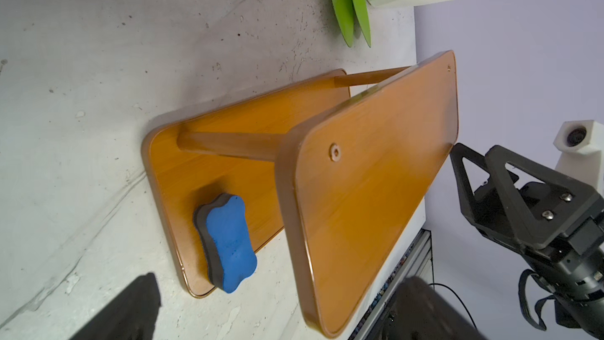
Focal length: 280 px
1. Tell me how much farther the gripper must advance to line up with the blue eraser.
102 mm
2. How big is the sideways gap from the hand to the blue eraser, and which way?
47 mm to the left
